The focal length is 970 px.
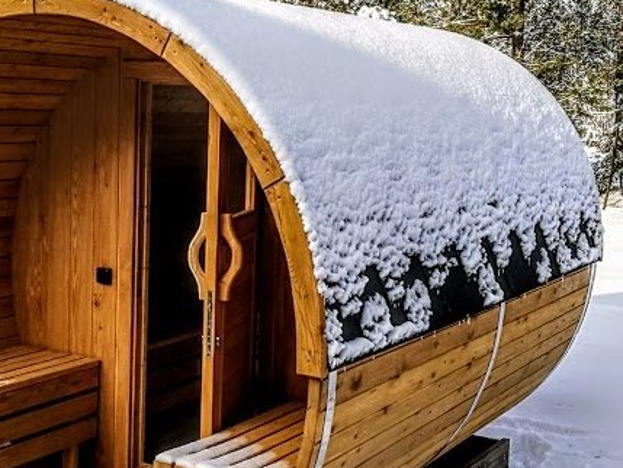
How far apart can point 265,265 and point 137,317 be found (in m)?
0.65

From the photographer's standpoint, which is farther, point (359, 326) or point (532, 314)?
point (532, 314)

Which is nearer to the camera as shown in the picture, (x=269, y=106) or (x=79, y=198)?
(x=269, y=106)

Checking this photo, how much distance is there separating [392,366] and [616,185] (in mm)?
20312

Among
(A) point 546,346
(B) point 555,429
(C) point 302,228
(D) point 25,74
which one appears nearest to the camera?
(C) point 302,228

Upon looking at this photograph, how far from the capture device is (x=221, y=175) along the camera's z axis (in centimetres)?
356

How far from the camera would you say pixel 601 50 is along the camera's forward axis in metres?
22.3

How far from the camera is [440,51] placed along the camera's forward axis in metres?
4.85

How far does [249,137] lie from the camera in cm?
298

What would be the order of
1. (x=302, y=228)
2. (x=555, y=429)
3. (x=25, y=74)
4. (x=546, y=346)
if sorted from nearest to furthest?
(x=302, y=228)
(x=25, y=74)
(x=546, y=346)
(x=555, y=429)

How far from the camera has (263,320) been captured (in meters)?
4.58

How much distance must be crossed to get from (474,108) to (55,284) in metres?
2.19

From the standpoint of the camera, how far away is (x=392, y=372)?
336 cm

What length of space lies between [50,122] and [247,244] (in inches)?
60.9

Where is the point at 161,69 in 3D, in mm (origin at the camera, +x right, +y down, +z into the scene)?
(-679, -747, 4359)

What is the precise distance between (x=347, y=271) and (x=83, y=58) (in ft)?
6.70

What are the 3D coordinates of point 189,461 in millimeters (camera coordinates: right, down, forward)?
(-416, 771, 3295)

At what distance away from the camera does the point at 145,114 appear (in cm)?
444

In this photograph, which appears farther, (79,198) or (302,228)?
(79,198)

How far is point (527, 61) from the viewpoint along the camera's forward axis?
17.3 m

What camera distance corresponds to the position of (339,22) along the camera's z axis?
168 inches

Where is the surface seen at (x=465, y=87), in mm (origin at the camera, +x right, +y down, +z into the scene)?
(716, -685, 4634)

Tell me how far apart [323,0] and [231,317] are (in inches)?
587
